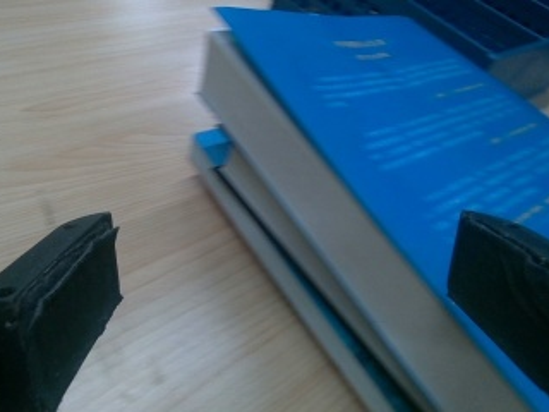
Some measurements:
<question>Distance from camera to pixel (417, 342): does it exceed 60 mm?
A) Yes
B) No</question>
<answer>A</answer>
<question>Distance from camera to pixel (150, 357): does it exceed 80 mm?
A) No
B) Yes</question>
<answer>B</answer>
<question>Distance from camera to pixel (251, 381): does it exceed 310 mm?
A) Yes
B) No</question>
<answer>B</answer>
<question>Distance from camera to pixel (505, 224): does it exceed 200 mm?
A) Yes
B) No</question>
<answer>B</answer>
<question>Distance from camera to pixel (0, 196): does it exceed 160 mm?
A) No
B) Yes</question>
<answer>B</answer>
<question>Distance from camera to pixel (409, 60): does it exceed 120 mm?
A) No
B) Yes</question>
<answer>B</answer>
